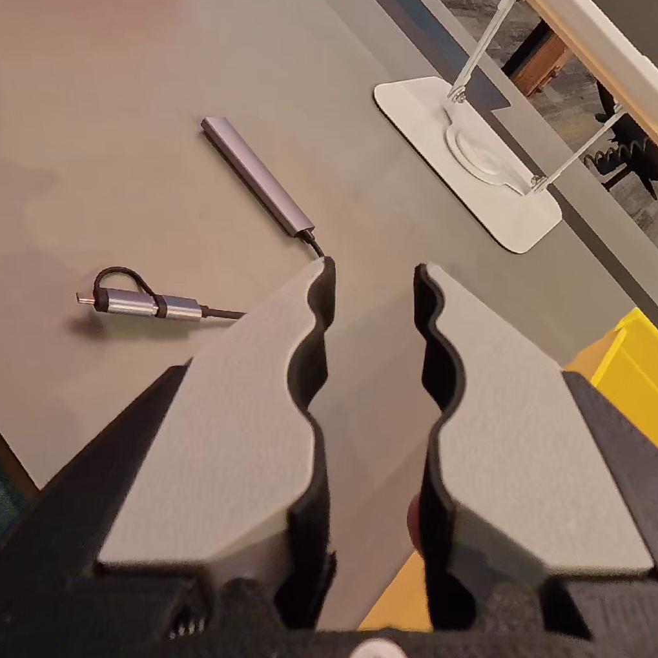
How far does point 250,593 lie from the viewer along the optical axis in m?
0.061

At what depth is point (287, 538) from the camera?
7.0 cm

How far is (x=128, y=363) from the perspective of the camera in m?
0.266

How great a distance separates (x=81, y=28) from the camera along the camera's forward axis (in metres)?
0.368

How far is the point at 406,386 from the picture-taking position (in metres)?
0.341

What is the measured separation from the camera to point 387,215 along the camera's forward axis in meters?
0.427

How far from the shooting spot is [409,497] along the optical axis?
300mm
